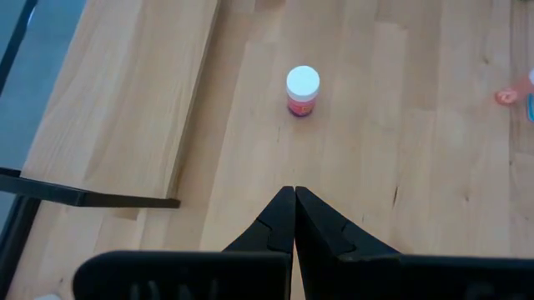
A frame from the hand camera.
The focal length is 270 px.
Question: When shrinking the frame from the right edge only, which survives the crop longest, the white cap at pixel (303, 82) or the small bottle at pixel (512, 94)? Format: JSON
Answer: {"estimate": "the white cap"}

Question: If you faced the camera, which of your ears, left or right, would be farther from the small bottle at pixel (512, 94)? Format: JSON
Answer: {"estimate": "right"}

